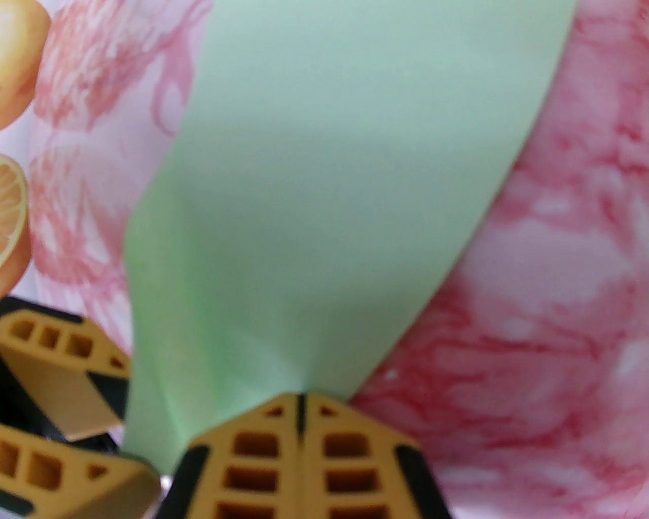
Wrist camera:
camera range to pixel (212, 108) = 10 cm
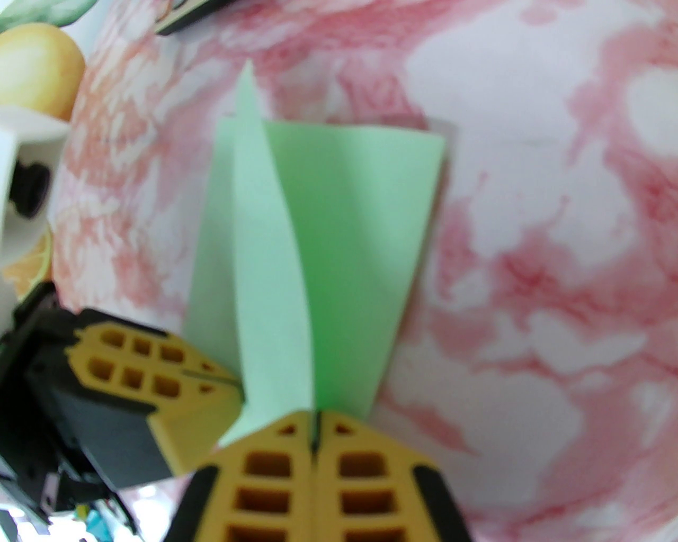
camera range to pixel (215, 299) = 14 cm
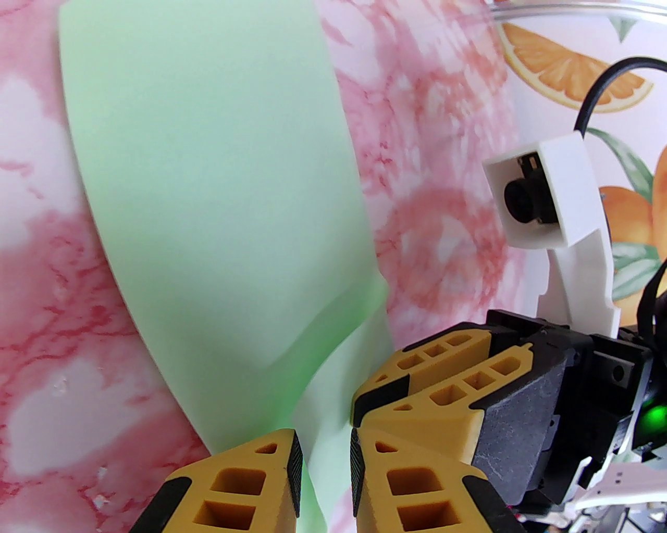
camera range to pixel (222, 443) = 9 cm
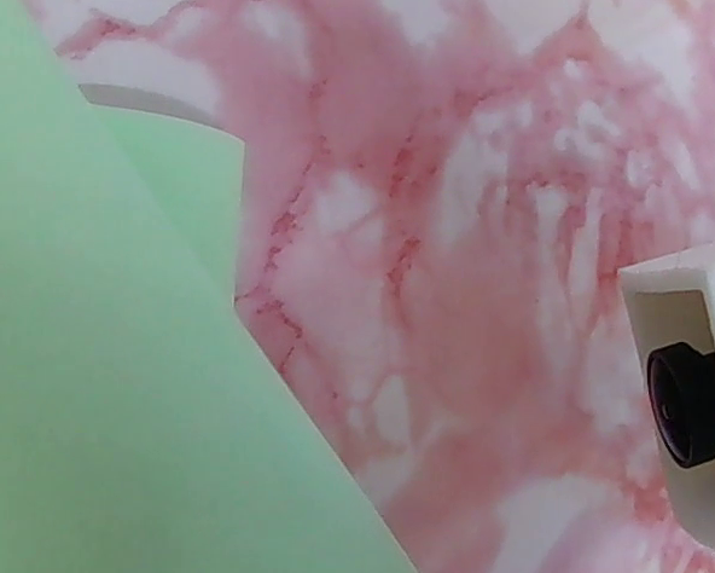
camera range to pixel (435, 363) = 17 cm
